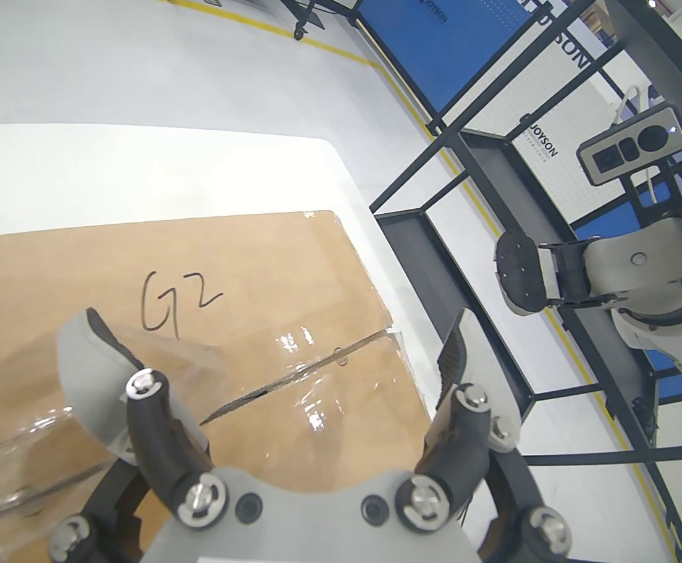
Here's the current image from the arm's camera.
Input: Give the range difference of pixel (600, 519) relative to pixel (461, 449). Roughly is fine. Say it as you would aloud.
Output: one hundred fifty-seven centimetres
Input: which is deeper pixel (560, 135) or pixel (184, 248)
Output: pixel (560, 135)
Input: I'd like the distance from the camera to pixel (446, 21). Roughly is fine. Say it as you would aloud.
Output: two hundred sixty centimetres
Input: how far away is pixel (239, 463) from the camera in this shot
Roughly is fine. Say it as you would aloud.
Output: fourteen centimetres
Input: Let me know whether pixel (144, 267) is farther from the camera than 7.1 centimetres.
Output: yes
